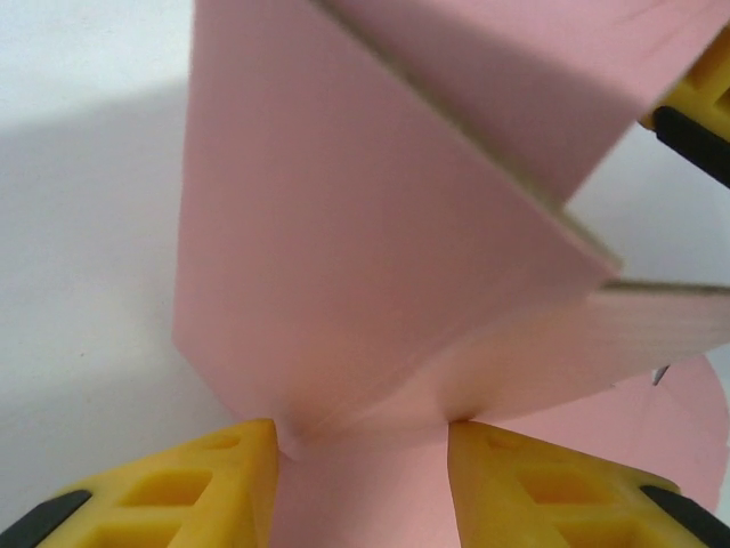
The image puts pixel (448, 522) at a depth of 13.7 centimetres.
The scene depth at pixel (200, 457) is 7.4 centimetres.
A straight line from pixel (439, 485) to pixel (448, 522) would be 1.1 centimetres long.
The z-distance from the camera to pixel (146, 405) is 12.1 centimetres.
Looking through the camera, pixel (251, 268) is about 7.9 centimetres away.
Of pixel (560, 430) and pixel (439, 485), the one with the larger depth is pixel (560, 430).
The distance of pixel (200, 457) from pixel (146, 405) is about 5.8 centimetres.
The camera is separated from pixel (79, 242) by 13.5 centimetres.
